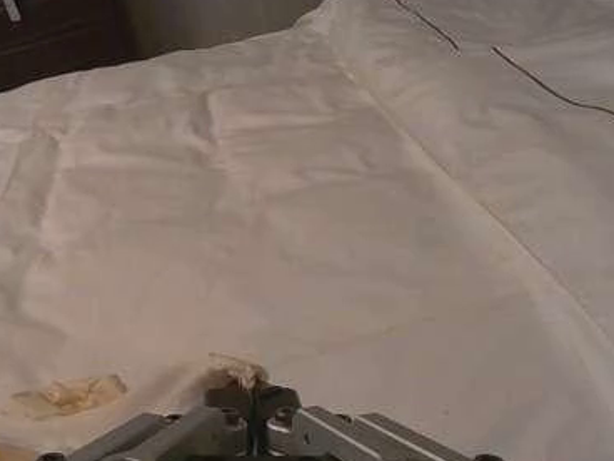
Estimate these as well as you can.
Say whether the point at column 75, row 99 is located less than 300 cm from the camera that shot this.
Yes
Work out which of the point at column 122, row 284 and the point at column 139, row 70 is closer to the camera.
The point at column 122, row 284
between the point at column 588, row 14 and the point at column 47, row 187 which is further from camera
The point at column 588, row 14
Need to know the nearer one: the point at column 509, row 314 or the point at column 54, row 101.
The point at column 509, row 314
